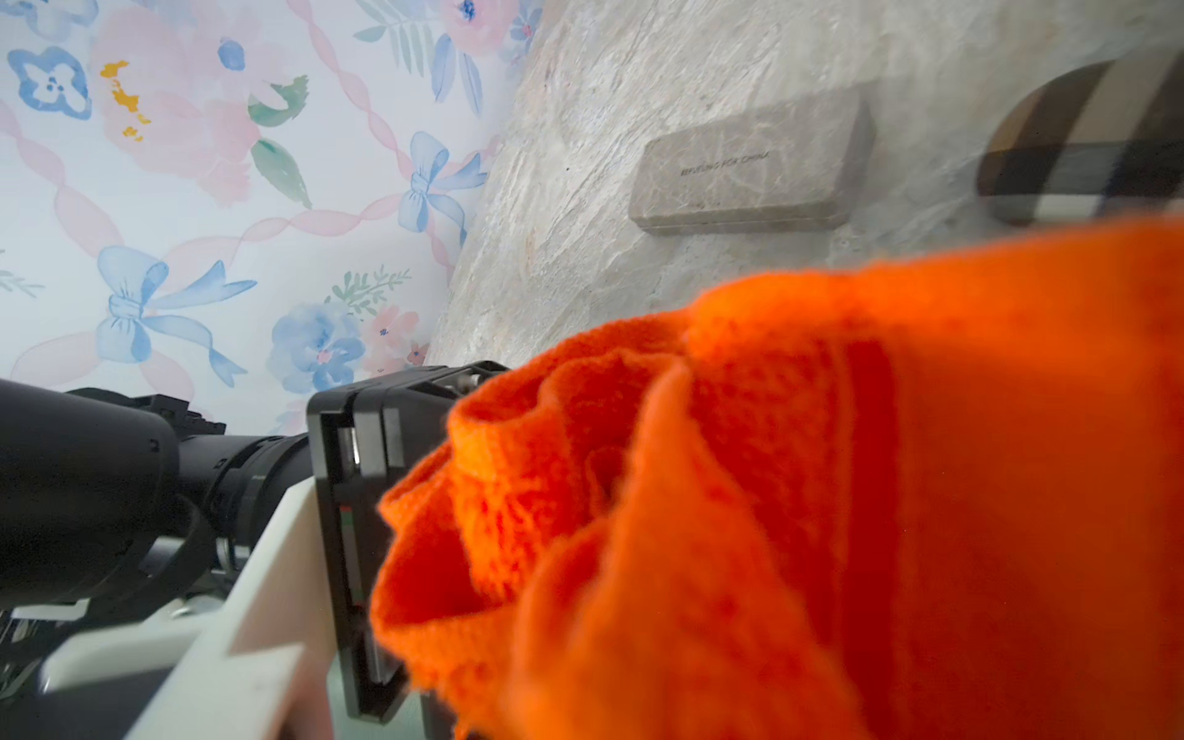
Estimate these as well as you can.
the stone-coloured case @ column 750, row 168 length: 6.5 inches
